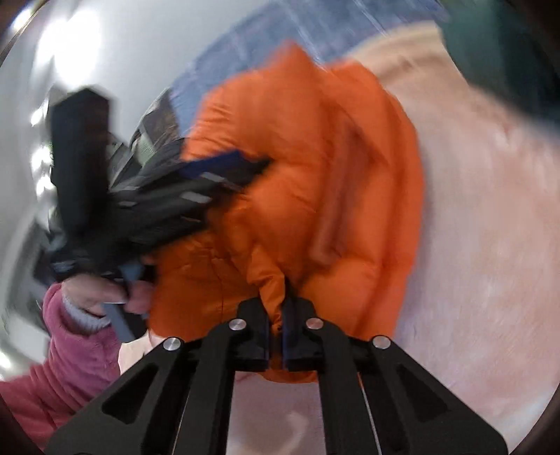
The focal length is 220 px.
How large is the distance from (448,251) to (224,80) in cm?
112.5

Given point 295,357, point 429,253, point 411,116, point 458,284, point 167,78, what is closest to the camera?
point 295,357

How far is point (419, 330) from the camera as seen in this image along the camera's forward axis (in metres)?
0.099

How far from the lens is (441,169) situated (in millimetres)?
135

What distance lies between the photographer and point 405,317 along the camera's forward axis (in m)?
0.109

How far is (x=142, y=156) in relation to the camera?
134.0 centimetres

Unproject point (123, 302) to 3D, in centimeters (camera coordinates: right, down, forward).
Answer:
(-10.4, 5.0, 11.0)

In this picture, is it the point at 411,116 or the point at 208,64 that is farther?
the point at 208,64

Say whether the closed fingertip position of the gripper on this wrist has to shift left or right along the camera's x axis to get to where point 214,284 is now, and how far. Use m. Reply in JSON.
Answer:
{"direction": "left", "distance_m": 0.038}

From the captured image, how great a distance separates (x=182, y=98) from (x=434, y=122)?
1.250 metres

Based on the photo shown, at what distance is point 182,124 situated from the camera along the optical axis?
3.402 ft

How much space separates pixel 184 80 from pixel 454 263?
1.361m

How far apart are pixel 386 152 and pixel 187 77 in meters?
1.272

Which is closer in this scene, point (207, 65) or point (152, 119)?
point (207, 65)

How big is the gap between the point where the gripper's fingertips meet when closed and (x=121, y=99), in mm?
1936

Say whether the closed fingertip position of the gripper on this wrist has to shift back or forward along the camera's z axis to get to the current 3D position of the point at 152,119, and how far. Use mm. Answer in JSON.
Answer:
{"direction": "forward", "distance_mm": 1000}

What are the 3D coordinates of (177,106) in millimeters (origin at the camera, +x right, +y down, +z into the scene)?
(-585, -711, 1009)

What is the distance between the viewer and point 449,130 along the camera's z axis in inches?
5.65

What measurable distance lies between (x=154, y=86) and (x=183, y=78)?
1.170ft

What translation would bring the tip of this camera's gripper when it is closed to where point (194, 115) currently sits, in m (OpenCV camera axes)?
(-0.455, -0.654, 0.861)

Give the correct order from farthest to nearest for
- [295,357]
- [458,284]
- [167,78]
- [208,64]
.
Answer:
[167,78]
[208,64]
[458,284]
[295,357]

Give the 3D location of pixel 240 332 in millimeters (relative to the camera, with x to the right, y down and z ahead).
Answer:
(-14, 39, 74)

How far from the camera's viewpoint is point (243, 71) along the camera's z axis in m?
0.810

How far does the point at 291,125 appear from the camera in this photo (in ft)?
0.353

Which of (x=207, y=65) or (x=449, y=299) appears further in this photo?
(x=207, y=65)

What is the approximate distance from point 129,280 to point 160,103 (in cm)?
140.8

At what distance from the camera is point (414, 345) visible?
0.096m
